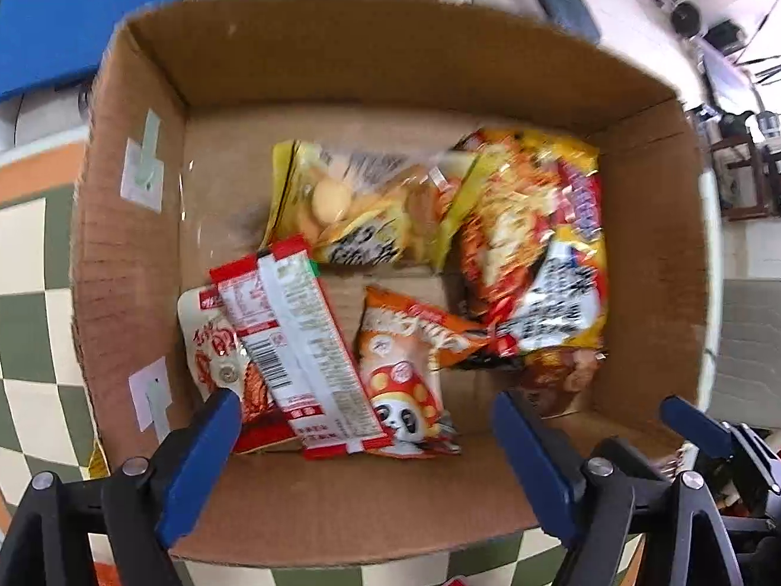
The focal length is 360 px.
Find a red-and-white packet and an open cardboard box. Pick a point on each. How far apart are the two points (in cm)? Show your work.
Red-and-white packet: pixel (304, 350), depth ≈ 20.0 cm
Open cardboard box: pixel (126, 255), depth ≈ 14.4 cm
Difference across the image ≈ 9.2 cm
Depth difference = 20.0 - 14.4 = 5.6 cm
Distance = sqrt(difference across the image^2 + depth difference^2) = sqrt(9.2^2 + 5.6^2) = 10.8 cm
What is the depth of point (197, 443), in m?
0.081
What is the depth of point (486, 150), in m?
0.204
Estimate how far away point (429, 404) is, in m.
0.207
